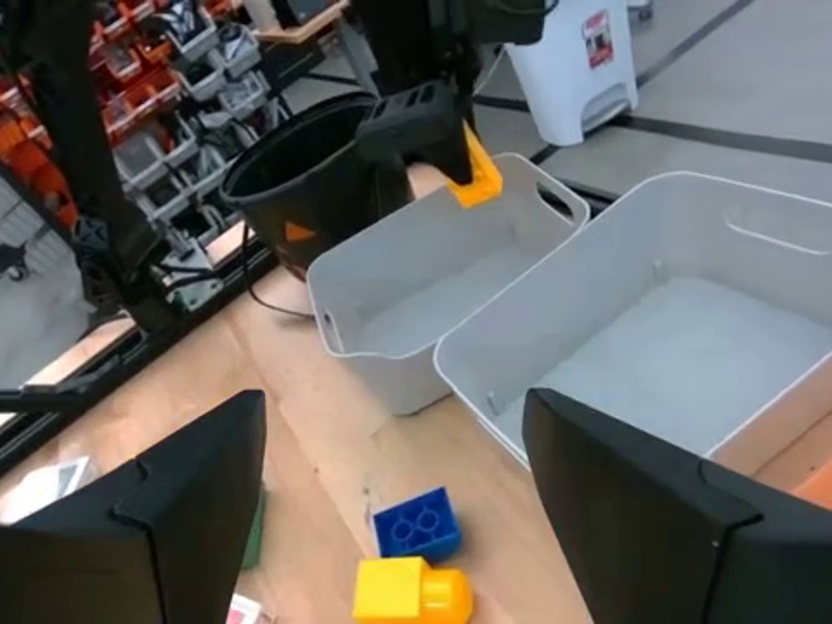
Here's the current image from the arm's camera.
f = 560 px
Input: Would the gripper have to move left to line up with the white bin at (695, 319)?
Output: no
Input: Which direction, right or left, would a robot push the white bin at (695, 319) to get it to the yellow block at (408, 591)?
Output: left
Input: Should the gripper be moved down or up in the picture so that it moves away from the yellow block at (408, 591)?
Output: up
